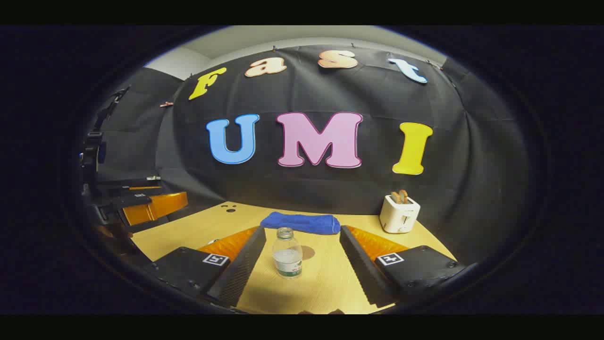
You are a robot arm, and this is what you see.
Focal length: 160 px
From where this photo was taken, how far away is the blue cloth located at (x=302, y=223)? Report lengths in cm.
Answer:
Around 65.6 centimeters.
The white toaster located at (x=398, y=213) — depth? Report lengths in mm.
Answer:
The depth is 488 millimeters.
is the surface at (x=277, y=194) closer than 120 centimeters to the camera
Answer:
Yes.
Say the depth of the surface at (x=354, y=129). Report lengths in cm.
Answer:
Roughly 62.6 centimeters.
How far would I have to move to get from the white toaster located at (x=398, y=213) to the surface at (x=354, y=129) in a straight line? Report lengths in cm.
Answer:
They're about 45.3 centimeters apart.
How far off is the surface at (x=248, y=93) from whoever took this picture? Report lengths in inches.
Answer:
The depth is 26.1 inches.
